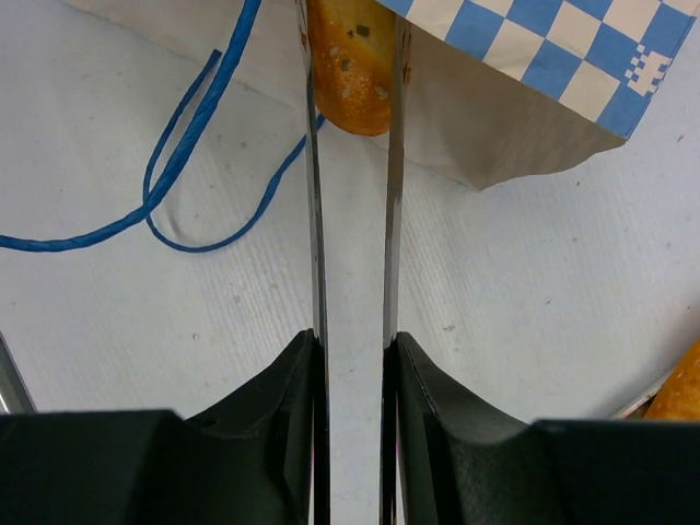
**Question:** Depth check: which is nearer the camera, the spot at pixel [3, 324] or the spot at pixel [576, 61]?
[A] the spot at pixel [3, 324] [B] the spot at pixel [576, 61]
**Answer:** B

**Question:** Report the depth value at the golden-orange fake bread seen at [348, 77].
[A] 17.8 centimetres [B] 36.0 centimetres [C] 72.9 centimetres
**Answer:** A

**Question:** the bag seen at [525, 66] further than 16 centimetres from cam
[A] Yes [B] No
**Answer:** B

